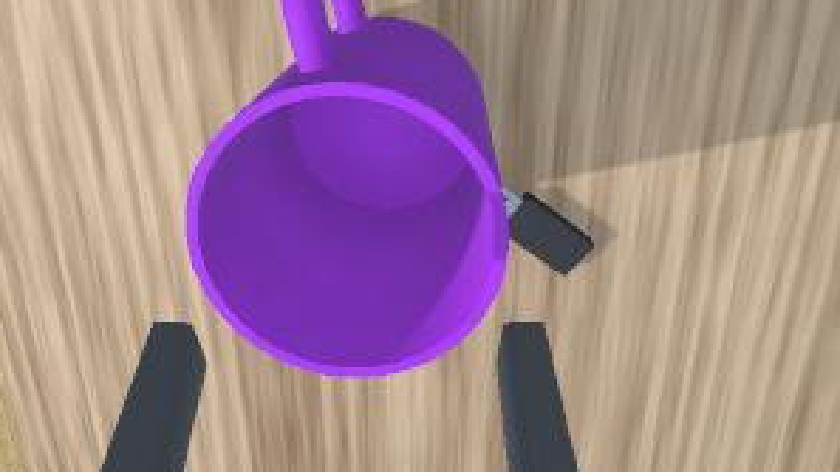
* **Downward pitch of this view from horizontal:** 65 degrees
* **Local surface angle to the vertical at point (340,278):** 0 degrees
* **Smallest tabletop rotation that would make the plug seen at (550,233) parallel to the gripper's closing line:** 36 degrees
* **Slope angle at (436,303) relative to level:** 90 degrees
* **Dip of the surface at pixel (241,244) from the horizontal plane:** 90 degrees
